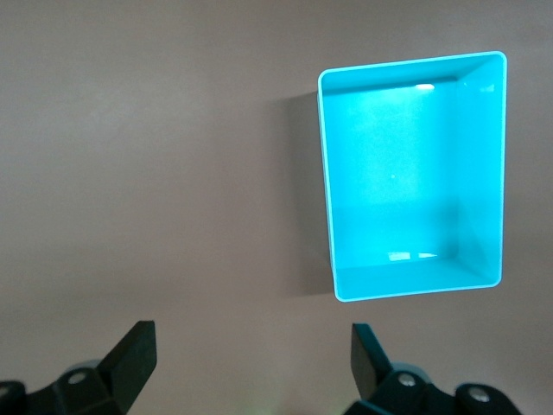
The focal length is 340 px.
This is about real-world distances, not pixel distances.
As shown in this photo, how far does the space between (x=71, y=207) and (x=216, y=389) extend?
421 mm

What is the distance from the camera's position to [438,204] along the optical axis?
0.557 metres

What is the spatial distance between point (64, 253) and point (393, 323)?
595mm

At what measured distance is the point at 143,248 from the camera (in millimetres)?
576

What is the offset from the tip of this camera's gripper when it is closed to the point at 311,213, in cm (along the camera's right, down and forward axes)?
(6.6, -5.3, 39.9)

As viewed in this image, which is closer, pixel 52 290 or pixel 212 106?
pixel 212 106

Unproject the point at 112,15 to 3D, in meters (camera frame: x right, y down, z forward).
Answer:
(-0.254, -0.296, 0.506)

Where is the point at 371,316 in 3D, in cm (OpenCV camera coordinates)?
(16.7, 19.2, 59.7)

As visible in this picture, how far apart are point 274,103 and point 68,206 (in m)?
0.387

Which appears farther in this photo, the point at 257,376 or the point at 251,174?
the point at 257,376

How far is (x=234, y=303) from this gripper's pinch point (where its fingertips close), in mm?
450

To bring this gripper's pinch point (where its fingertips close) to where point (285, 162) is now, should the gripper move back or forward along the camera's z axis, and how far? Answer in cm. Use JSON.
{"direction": "forward", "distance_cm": 38.3}

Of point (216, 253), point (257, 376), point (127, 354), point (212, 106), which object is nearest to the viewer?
point (127, 354)

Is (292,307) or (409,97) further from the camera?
(292,307)

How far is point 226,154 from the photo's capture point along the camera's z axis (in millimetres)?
545

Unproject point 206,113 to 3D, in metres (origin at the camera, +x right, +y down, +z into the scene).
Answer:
(-0.116, -0.152, 0.533)

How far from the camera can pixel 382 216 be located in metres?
0.562

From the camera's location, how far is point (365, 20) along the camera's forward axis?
0.506 meters

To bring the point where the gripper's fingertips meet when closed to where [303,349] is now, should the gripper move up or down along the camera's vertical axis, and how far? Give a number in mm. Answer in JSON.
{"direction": "down", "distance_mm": 198}

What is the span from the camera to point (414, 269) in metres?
0.547

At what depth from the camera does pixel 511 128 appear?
1.748 ft

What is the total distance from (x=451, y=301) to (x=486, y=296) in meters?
0.063

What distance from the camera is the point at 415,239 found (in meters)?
0.569

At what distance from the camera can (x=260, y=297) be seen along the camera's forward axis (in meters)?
0.592

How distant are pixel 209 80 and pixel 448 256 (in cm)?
49.4

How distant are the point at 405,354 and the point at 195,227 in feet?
1.456

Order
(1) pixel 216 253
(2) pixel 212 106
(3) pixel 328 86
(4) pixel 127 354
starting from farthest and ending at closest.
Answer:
(1) pixel 216 253 > (2) pixel 212 106 > (3) pixel 328 86 > (4) pixel 127 354
